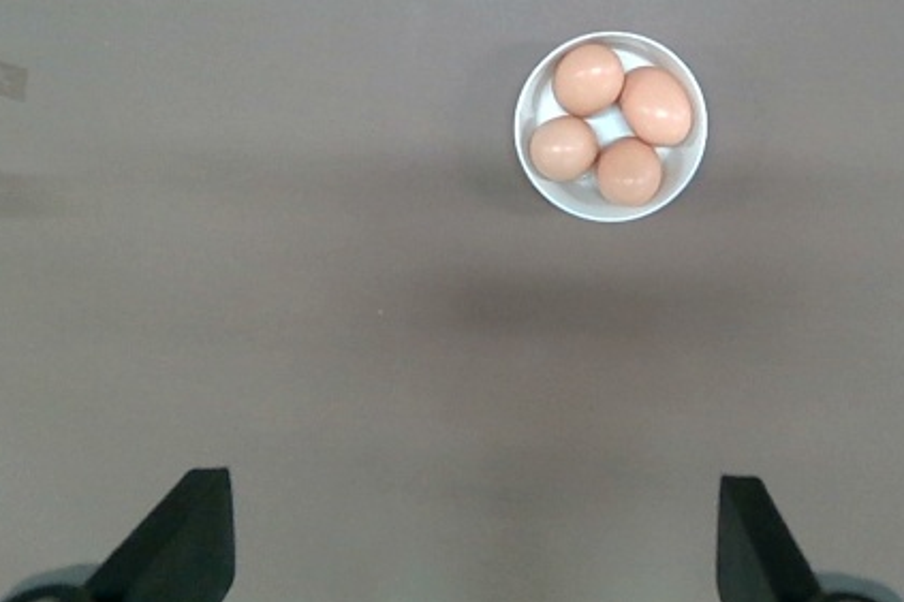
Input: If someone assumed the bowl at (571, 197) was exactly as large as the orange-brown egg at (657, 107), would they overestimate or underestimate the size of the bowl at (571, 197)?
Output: underestimate
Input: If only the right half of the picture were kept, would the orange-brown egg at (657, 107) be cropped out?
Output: no
